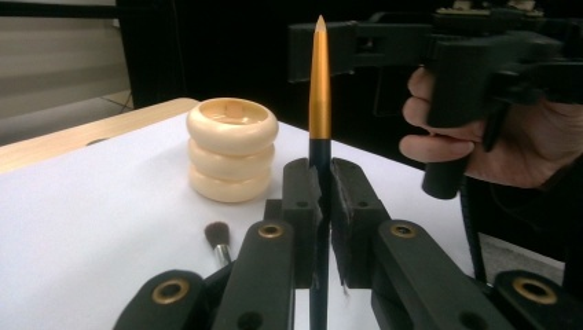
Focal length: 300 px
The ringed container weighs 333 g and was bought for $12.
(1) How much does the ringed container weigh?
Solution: 333 g
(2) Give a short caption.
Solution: Gripper holding a slim brush upright
(3) Range to the spot at (106, 268)? (in cm)
Solution: About 25.2 centimetres.
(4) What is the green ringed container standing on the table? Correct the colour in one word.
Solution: Cream
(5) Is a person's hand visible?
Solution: Yes, a hand is visible on the right.
(6) depth of the slim brush handle at (318, 88)
(in cm)
Solution: About 8.9 centimetres.
